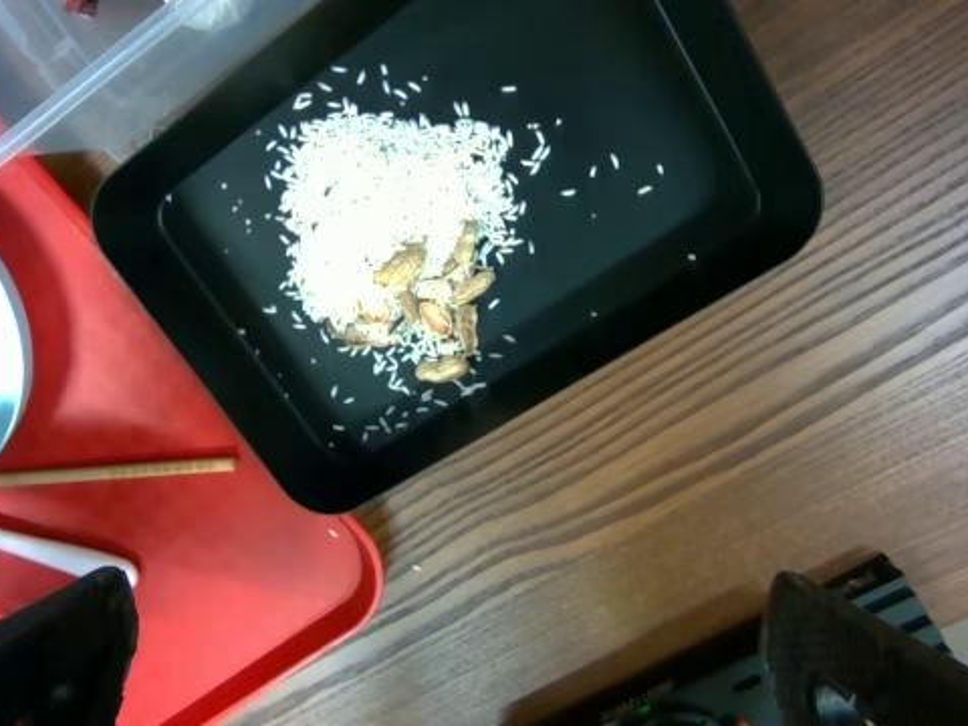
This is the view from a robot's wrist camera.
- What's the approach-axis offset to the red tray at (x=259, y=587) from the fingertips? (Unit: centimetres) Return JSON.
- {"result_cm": 21.8}
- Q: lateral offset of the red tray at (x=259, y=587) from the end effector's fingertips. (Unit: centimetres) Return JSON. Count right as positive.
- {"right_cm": -11.1}
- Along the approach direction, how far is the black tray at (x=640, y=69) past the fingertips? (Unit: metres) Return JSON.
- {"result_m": 0.240}
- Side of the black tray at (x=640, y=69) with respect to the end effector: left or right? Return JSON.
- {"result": "right"}
